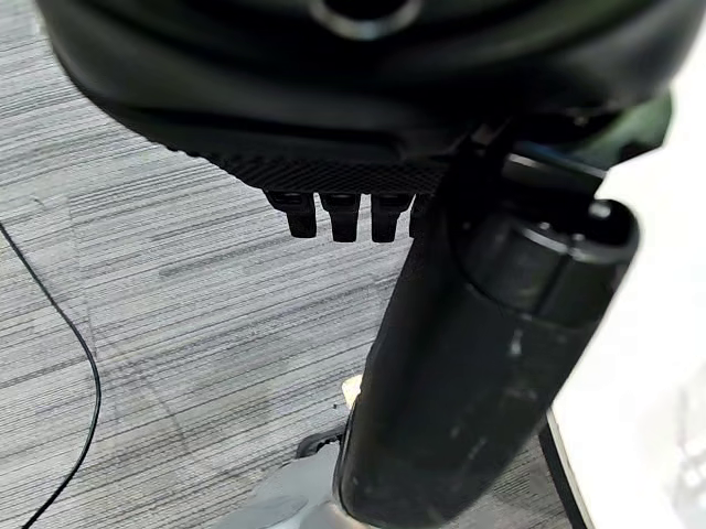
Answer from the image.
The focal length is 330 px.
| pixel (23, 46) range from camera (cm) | 72.9 |
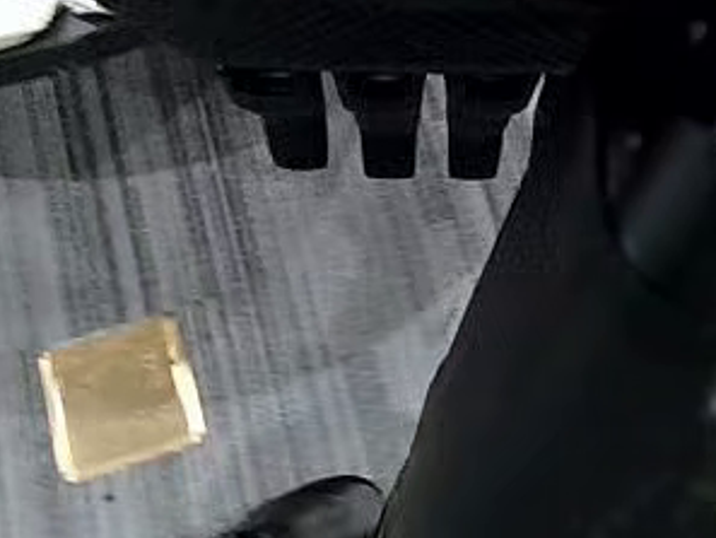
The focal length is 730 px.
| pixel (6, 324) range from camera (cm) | 68.3 |
